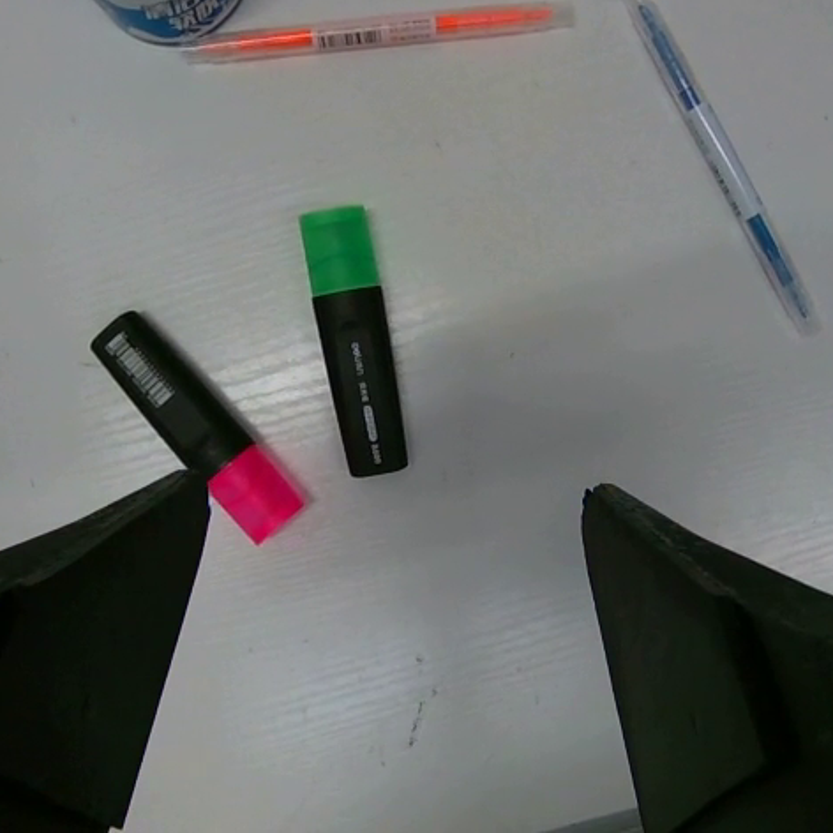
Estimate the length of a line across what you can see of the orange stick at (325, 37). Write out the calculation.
True span ≈ 15.1 cm
Endpoints: (186, 52), (567, 13)
Apparent span = √((567 - 186)² + (52 - 13)²) = 383 px
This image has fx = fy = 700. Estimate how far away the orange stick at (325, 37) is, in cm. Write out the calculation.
Depth = focal length × true span / apparent span = 700 × 15.1 / 383 = 27.6 cm
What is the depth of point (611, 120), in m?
0.27
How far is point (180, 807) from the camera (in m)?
0.30
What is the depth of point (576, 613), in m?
0.29
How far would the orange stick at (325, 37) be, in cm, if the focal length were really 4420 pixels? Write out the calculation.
Depth = focal length × true span / apparent span = 4420 × 15.1 / 383 = 174.3 cm
